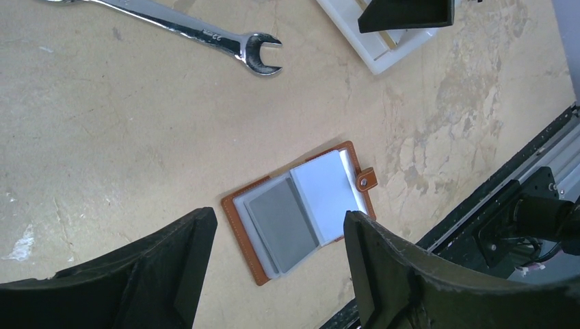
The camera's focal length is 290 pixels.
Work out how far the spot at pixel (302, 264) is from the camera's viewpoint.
13.1 inches

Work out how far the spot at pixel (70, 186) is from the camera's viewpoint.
9.6 inches

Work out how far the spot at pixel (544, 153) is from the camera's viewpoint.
19.9 inches

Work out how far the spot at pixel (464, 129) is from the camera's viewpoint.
16.8 inches

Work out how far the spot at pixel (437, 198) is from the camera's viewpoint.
16.2 inches

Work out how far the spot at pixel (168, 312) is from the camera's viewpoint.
3.7 inches

